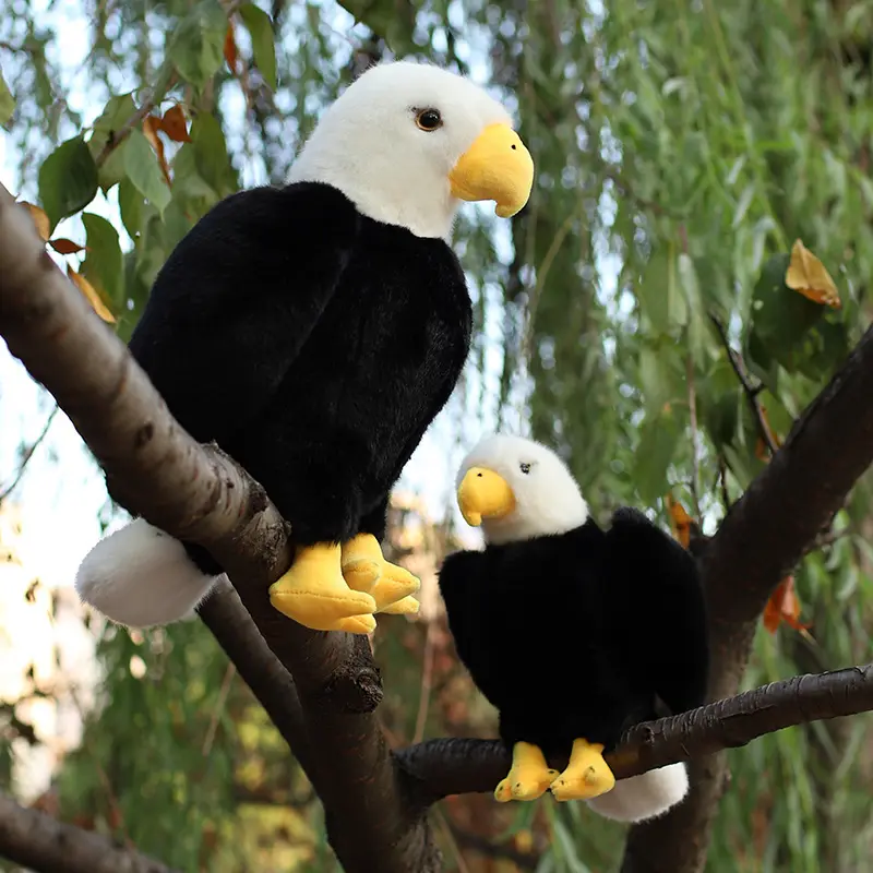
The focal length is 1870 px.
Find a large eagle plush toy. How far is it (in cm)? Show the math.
Pixel: (321, 342)
Edge pixels: (181, 617), (439, 71)
Apparent size = √((439 − 181)² + (617 − 71)²) = 604 px
Actual size ≈ 33.0 cm
Distance = focal length × actual size ÷ apparent size = 1870 × 33.0 ÷ 604 = 102.2 cm
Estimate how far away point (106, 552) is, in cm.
100.4
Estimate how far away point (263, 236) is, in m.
0.99
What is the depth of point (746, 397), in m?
1.43
